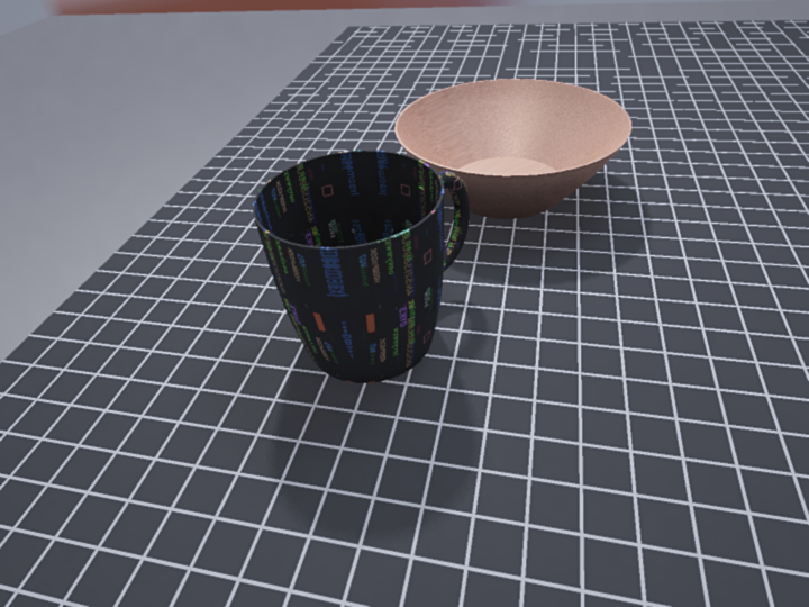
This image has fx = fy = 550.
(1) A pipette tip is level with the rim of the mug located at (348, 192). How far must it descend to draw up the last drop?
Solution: 10 centimeters
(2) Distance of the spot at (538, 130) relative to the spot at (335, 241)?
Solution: 25 centimeters
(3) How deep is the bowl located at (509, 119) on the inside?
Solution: 6 centimeters
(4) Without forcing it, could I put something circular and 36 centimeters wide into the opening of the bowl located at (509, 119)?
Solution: No
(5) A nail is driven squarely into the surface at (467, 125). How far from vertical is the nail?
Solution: 54°
